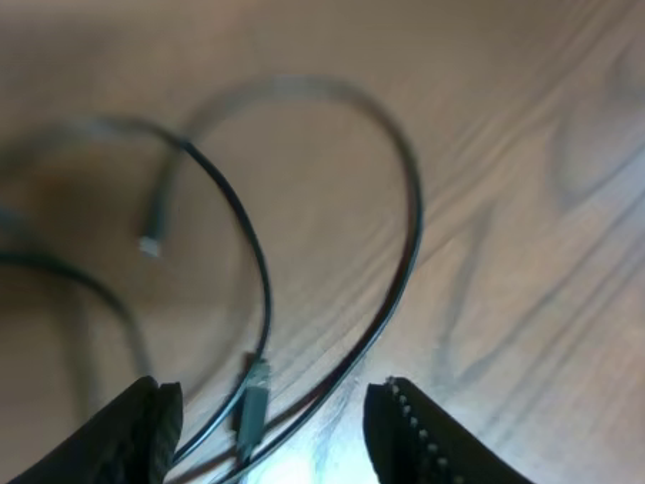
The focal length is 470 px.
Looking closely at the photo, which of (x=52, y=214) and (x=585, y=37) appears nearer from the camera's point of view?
(x=52, y=214)

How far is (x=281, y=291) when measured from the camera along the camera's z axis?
246 mm

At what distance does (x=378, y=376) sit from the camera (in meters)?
0.25

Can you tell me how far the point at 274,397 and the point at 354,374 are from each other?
0.04 m

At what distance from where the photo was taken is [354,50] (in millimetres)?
287

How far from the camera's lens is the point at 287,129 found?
0.27 metres

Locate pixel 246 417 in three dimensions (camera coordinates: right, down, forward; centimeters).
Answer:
(-3.8, 8.7, 22.8)

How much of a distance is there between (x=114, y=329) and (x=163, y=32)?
0.17 metres

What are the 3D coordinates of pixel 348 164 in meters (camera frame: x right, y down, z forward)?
(0.014, -0.044, 0.271)

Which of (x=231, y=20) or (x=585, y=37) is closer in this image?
(x=231, y=20)

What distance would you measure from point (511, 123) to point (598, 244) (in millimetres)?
93

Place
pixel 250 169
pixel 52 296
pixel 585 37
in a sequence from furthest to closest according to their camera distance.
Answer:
pixel 585 37, pixel 250 169, pixel 52 296

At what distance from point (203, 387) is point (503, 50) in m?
0.28

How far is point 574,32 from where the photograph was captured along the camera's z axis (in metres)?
0.34

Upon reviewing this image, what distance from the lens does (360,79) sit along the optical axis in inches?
11.17

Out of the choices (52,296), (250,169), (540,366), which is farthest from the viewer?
(540,366)

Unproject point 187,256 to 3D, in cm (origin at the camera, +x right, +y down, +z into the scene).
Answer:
(-7.1, 0.7, 23.6)

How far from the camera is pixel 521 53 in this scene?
1.047 feet

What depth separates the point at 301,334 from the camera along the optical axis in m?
0.24

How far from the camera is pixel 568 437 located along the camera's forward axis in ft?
0.90

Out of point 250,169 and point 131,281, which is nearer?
point 131,281

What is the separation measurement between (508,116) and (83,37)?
0.853ft

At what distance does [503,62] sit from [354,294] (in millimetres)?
186
